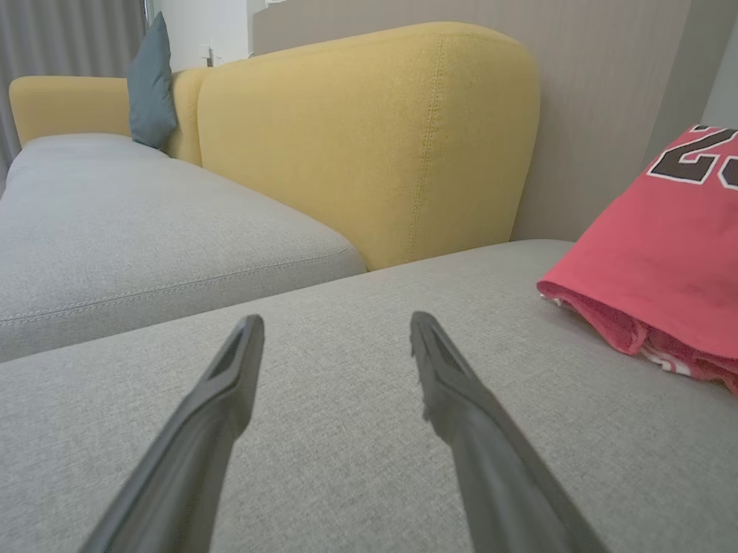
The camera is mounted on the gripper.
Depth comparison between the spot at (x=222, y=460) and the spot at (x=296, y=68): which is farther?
The spot at (x=296, y=68).
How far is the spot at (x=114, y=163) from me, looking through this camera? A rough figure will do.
105 cm.
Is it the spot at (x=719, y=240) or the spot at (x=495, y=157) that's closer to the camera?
The spot at (x=719, y=240).
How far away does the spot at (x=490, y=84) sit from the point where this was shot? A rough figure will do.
60 cm.
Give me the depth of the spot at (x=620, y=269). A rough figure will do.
31 cm.
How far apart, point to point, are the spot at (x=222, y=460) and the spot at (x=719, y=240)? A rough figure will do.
36 cm.
